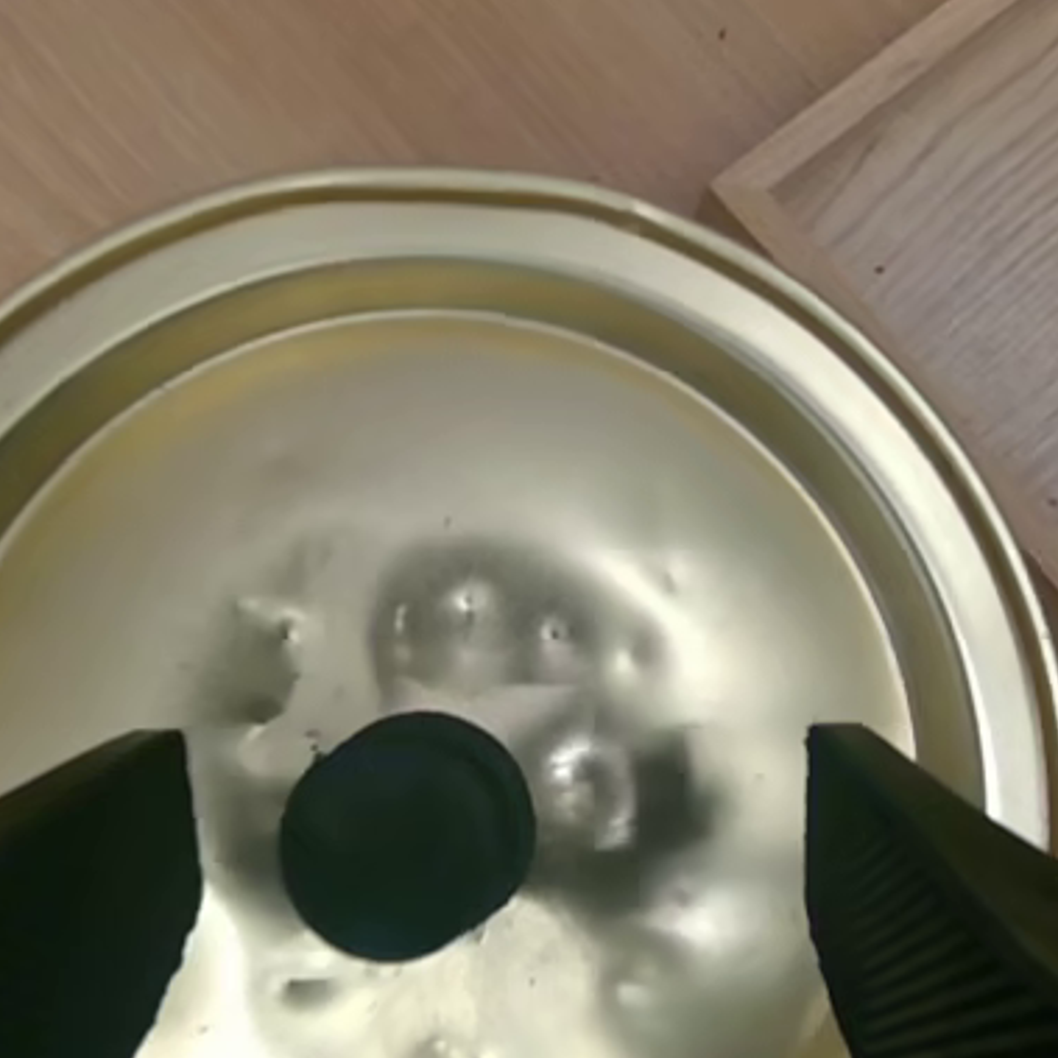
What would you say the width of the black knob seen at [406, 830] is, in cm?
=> Roughly 3.0 centimetres.
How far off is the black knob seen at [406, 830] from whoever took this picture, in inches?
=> Close to 4.5 inches.
